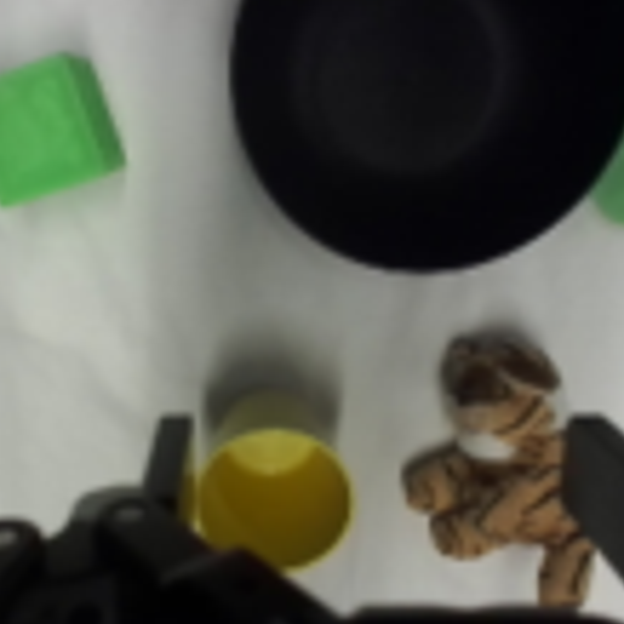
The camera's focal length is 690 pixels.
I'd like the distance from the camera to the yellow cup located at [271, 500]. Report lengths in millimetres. The range from the camera to the yellow cup located at [271, 500] is 391 mm.
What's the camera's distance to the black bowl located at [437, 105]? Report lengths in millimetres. The depth of the black bowl located at [437, 105] is 365 mm.
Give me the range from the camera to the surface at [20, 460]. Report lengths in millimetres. The surface at [20, 460] lies at roughly 407 mm from the camera.
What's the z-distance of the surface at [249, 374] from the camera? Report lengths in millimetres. Relative to the camera, the surface at [249, 374] sits at a depth of 401 mm.
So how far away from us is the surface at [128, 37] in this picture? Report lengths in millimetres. The camera sees the surface at [128, 37] at a depth of 352 mm.
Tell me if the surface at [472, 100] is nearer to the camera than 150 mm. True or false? false
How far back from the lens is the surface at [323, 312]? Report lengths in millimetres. By my estimate, the surface at [323, 312] is 394 mm from the camera.
